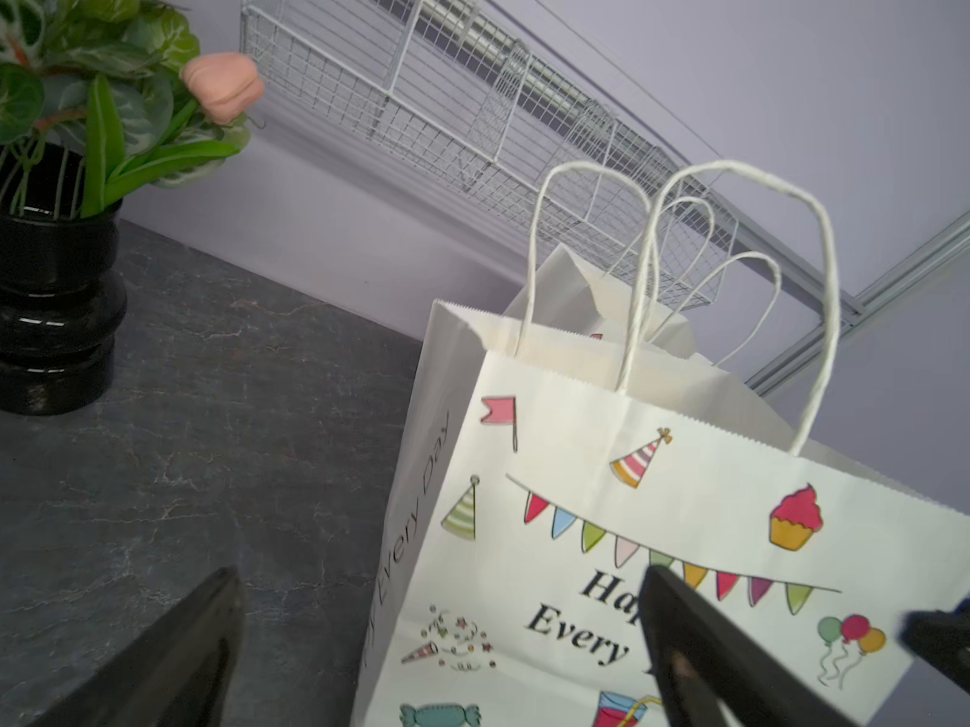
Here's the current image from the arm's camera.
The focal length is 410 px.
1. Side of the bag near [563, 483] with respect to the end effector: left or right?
right
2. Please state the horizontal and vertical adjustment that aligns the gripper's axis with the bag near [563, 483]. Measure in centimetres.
right 5.3 cm, down 2.8 cm
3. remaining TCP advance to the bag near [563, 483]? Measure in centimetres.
approximately 6.3 cm
